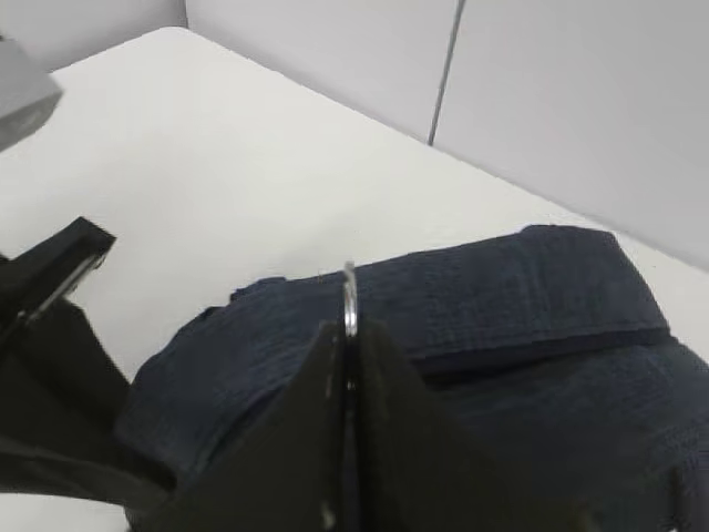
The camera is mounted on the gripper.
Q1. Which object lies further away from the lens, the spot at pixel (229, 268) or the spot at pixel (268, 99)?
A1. The spot at pixel (268, 99) is the more distant one.

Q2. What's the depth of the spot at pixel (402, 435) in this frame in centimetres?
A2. Roughly 8 cm.

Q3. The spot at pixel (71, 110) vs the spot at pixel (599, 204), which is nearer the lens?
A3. The spot at pixel (599, 204) is closer.

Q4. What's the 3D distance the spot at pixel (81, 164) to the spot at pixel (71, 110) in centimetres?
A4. Around 11 cm.

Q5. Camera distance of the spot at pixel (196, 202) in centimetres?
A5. About 51 cm from the camera.

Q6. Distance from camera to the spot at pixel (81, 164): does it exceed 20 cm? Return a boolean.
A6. true

